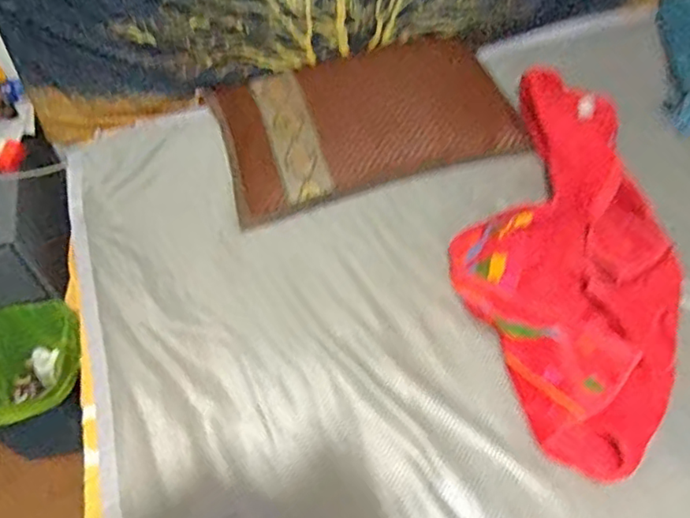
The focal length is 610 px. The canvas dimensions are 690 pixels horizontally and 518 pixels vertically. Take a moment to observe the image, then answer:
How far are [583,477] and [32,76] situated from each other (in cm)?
118.4

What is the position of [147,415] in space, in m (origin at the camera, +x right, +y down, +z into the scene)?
(-0.284, 0.225, 0.873)

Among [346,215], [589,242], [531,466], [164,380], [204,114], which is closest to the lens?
[531,466]

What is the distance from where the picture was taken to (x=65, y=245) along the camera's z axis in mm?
1119

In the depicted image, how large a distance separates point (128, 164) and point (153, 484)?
624mm

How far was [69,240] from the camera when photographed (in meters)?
1.10

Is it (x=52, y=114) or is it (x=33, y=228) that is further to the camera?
(x=52, y=114)

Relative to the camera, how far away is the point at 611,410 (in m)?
0.83

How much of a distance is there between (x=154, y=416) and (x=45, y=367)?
1.758 feet

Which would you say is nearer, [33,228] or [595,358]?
[595,358]

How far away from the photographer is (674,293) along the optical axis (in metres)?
0.94

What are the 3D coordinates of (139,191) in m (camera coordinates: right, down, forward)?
(-0.389, -0.128, 1.155)

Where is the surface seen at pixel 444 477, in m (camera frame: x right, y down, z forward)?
(0.133, 0.291, 0.813)

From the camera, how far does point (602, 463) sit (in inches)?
31.00

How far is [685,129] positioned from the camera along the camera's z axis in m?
1.23

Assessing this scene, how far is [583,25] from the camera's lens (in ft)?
4.37

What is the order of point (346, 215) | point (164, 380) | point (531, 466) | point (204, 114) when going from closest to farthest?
1. point (531, 466)
2. point (164, 380)
3. point (346, 215)
4. point (204, 114)

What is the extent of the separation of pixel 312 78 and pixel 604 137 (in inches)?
23.19

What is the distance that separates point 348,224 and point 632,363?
0.52 meters

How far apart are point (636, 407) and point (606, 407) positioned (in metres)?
0.04

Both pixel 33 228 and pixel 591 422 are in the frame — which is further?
pixel 33 228

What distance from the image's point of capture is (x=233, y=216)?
111.6 cm

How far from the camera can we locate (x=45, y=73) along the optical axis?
1.18 meters
